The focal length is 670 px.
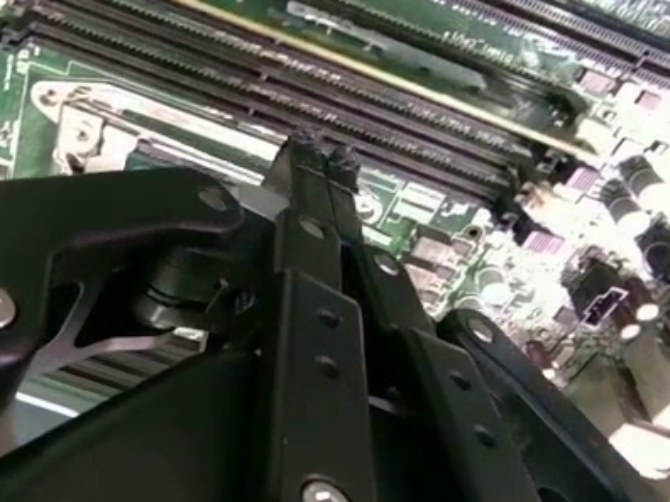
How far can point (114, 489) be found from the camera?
0.202 feet

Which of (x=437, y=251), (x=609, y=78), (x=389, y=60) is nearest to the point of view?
(x=389, y=60)

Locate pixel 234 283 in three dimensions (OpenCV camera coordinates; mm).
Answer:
(-17, 5, 109)

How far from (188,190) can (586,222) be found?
130 mm

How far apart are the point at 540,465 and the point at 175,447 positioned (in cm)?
5.9

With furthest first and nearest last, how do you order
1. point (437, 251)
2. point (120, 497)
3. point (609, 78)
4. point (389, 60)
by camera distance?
point (437, 251) > point (609, 78) > point (389, 60) > point (120, 497)

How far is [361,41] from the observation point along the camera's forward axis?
0.145 meters

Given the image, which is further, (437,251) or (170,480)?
(437,251)

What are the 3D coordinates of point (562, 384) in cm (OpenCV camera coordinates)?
(7.5, 4.4, 23.5)

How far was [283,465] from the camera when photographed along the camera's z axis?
0.065 metres

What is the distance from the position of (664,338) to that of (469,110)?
0.115 metres

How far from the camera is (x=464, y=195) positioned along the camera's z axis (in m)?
0.186

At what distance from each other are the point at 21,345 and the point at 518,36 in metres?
0.138

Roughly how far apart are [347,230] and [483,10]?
63 millimetres

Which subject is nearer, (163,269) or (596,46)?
(163,269)

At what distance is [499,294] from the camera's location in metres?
0.203

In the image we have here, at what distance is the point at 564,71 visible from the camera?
0.558 ft

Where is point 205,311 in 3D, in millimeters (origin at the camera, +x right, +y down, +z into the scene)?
(-21, 10, 109)

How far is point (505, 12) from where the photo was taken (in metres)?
0.152

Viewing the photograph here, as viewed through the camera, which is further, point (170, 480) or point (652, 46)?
point (652, 46)

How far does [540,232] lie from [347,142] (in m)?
0.054

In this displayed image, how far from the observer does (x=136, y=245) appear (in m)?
0.095

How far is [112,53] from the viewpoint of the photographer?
16.2 cm
